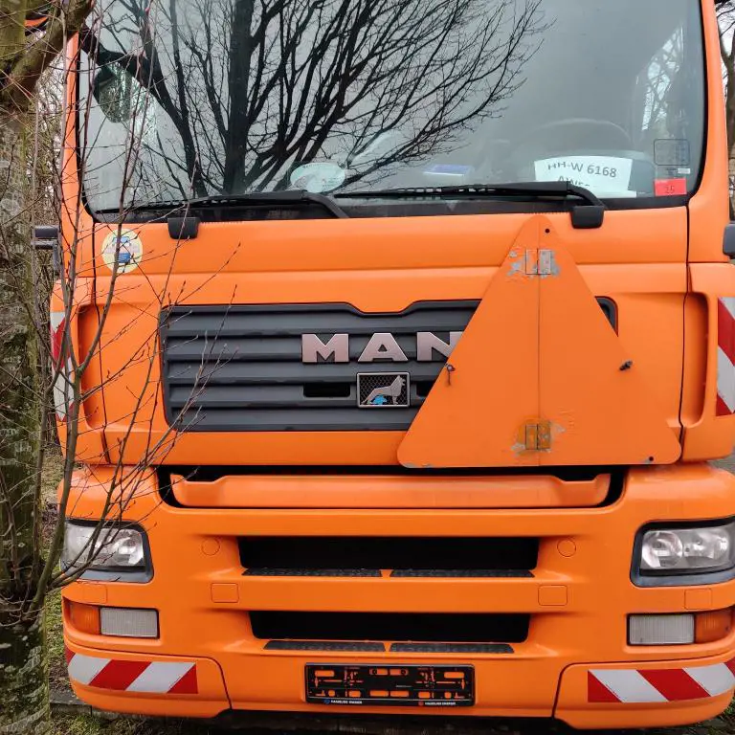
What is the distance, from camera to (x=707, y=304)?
216 cm

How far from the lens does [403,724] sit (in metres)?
2.51

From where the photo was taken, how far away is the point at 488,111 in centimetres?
241

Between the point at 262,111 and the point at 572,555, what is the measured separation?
1863mm

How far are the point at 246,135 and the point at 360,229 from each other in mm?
582

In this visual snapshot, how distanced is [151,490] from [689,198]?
2.05 meters

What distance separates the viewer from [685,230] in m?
2.20

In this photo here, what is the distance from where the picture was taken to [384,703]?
2236 mm

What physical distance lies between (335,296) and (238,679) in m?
1.32

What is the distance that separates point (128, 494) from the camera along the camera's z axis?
7.32 feet

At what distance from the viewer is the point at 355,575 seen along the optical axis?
2271 millimetres

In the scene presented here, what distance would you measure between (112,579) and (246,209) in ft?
4.42

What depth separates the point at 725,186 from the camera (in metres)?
2.29

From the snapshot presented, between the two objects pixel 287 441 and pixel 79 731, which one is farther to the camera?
pixel 79 731

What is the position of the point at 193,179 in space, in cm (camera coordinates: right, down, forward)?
(-61, -66, 240)

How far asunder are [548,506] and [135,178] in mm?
1821

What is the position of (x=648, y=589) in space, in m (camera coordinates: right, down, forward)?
(0.90, 0.71, 2.18)

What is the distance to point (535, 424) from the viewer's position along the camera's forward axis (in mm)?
2186

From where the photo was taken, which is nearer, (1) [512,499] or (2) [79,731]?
(1) [512,499]

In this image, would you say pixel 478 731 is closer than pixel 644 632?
No

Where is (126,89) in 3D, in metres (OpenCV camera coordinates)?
(-0.88, -1.02, 2.50)
